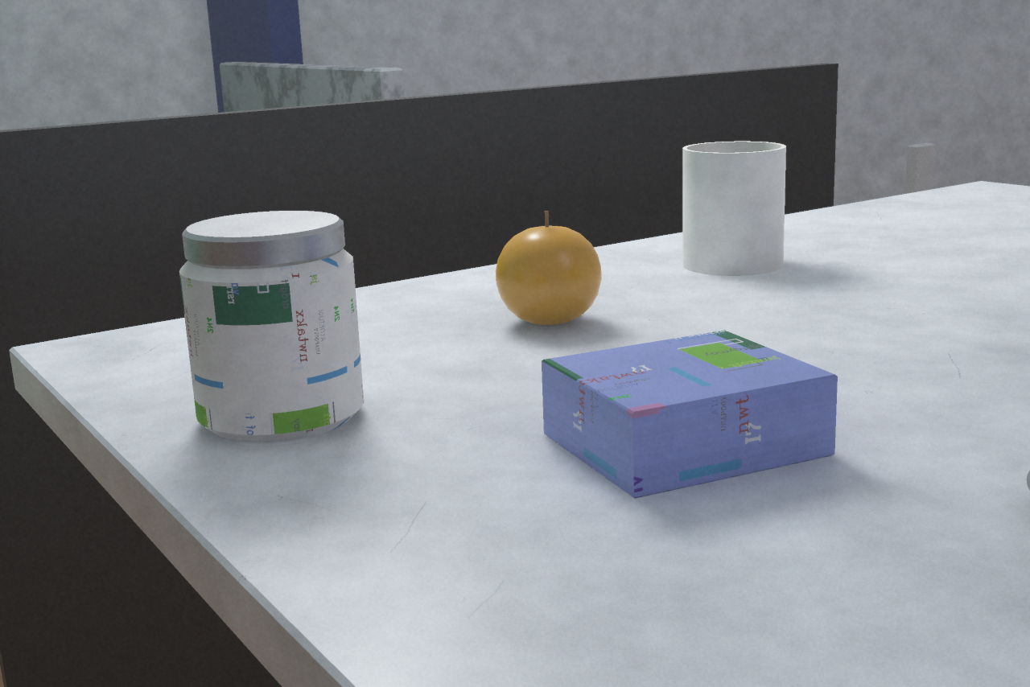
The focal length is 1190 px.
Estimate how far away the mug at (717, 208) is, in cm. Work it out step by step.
Actual span ≈ 7.4 cm
Opposite edges: (682, 208), (784, 208)
Apparent span = 784 − 682 = 102 px
Depth = focal length × actual span / apparent span = 1190 × 7.4 / 102 = 86.3 cm
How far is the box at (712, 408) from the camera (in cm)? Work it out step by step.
Actual span ≈ 13.2 cm
Opposite edges: (546, 435), (836, 388)
Apparent span = √((836 − 546)² + (435 − 388)²) = 294 px
Depth = focal length × actual span / apparent span = 1190 × 13.2 / 294 = 53.4 cm
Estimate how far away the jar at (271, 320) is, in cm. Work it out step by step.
Actual span ≈ 11.5 cm
Opposite edges: (261, 211), (282, 441)
Apparent span = √((282 − 261)² + (441 − 211)²) = 231 px
Depth = focal length × actual span / apparent span = 1190 × 11.5 / 231 = 59.2 cm
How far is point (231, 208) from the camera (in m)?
1.04
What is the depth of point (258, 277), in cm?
54.3
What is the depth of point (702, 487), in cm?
49.5
